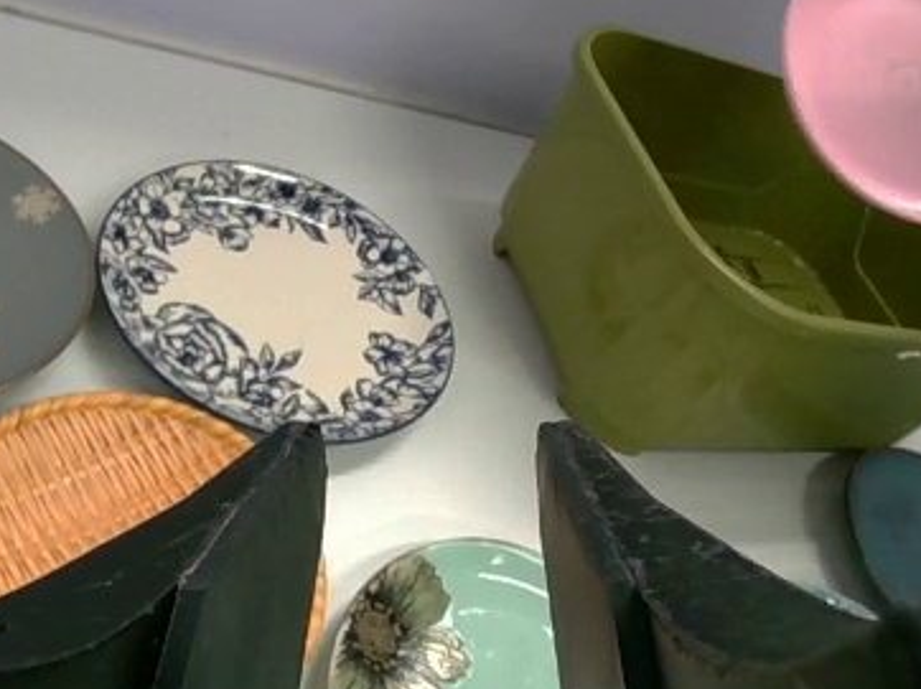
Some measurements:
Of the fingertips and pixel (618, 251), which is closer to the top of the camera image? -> pixel (618, 251)
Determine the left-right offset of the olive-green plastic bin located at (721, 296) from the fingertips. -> 5.7 inches right
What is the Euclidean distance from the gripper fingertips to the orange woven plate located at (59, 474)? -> roughly 13.7 inches
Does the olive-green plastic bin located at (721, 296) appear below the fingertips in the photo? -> no
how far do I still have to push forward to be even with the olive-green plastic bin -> roughly 10.7 inches
